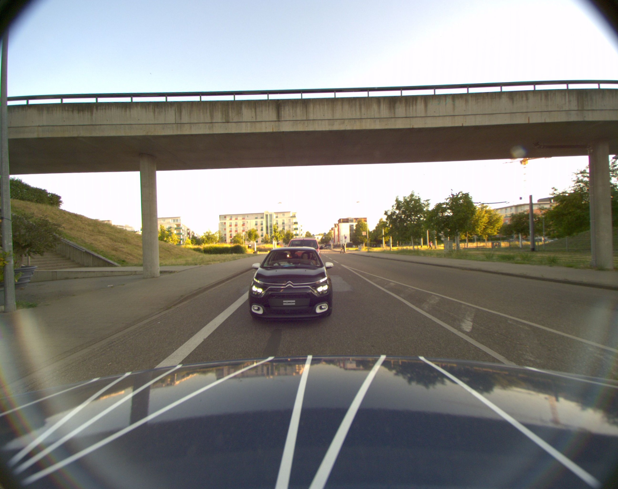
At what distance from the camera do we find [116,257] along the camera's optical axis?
52.5ft

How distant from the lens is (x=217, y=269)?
1340cm

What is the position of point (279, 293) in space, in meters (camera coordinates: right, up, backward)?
(-0.55, -0.83, -3.90)

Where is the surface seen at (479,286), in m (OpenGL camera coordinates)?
(6.24, -1.46, -8.00)

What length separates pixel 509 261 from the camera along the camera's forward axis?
47.3ft

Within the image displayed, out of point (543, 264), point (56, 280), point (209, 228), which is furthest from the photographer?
point (209, 228)

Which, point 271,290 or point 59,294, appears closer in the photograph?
point 271,290

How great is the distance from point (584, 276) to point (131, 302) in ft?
54.5

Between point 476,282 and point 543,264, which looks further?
point 543,264

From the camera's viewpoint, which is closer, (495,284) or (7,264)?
(7,264)

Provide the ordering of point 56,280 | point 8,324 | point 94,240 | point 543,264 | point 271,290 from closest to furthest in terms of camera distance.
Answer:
point 271,290 → point 8,324 → point 56,280 → point 543,264 → point 94,240

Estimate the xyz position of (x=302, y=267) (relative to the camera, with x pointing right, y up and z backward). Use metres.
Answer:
(-0.19, -0.53, -5.76)

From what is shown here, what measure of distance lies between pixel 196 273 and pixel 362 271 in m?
9.14

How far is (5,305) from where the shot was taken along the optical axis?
4827 millimetres

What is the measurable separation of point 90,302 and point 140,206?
483 centimetres

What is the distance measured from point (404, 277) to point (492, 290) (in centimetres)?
347

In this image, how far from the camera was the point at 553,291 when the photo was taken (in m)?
7.05

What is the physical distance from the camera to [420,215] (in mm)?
25611

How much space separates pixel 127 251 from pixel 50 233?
1062cm

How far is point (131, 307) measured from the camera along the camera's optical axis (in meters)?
5.71

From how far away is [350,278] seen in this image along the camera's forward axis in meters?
10.2

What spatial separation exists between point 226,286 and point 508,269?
47.1 ft

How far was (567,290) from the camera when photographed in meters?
7.13
